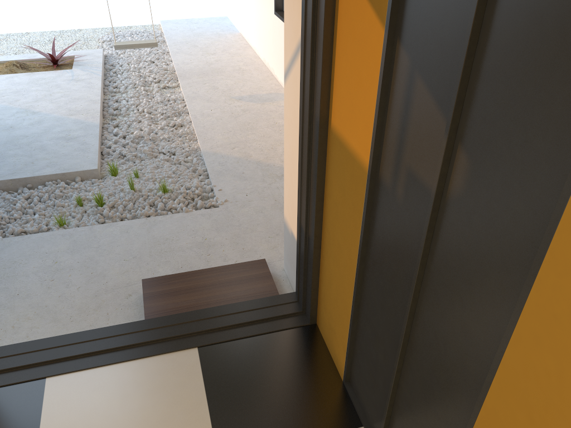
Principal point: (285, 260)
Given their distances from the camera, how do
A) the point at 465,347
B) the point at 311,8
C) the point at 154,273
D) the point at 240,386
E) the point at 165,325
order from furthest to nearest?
the point at 154,273
the point at 165,325
the point at 240,386
the point at 311,8
the point at 465,347

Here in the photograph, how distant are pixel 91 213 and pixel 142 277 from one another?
2.93 feet

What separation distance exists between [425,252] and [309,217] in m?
0.88

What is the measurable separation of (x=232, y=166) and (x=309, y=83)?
89.9 inches

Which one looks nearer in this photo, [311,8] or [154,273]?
[311,8]

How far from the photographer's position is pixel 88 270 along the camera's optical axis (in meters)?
2.95

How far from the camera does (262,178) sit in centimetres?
382

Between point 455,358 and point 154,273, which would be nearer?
point 455,358

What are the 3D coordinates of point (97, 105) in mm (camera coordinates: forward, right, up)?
(4827, -1845, 1520)

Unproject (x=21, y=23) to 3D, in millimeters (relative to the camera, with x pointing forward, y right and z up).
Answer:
(10442, -5600, 5038)

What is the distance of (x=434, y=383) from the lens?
136 cm

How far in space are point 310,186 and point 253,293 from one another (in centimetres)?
84

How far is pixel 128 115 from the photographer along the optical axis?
4929 millimetres

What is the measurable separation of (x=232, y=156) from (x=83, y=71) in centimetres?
275

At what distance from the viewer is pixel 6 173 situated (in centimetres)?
375

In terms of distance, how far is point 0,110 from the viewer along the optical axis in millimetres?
4720

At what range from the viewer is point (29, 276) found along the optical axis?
2897mm

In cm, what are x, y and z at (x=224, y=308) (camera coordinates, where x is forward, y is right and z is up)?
(249, -31, -24)

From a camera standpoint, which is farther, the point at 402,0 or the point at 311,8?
the point at 311,8

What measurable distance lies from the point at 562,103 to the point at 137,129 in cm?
435

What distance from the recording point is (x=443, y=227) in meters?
1.18

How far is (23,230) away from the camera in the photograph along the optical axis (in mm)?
3263

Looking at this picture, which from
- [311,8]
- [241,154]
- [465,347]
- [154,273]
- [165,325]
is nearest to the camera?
[465,347]
